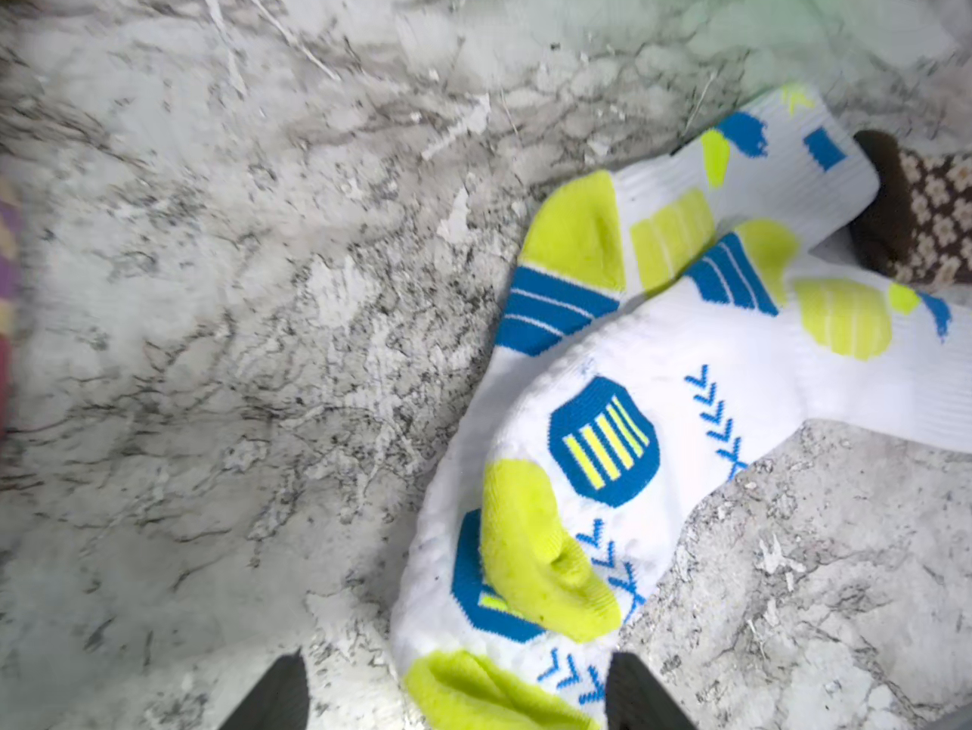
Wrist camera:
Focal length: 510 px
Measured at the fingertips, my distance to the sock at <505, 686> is 0.093 meters.
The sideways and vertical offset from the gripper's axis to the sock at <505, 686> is 0.019 meters to the right and 0.075 meters down.
